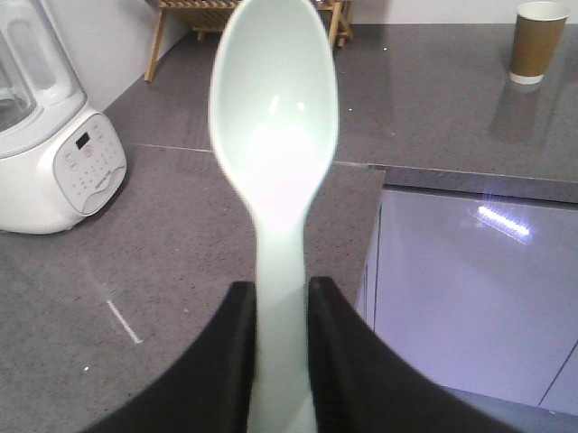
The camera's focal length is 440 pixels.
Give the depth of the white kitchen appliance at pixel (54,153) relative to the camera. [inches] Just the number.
24
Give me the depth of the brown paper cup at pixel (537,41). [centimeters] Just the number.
80
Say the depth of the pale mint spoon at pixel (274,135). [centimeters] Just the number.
15
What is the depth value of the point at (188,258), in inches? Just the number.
25
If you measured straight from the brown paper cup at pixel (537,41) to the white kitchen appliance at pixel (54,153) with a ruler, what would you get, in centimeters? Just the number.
82
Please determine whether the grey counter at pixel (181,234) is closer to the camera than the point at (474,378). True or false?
True
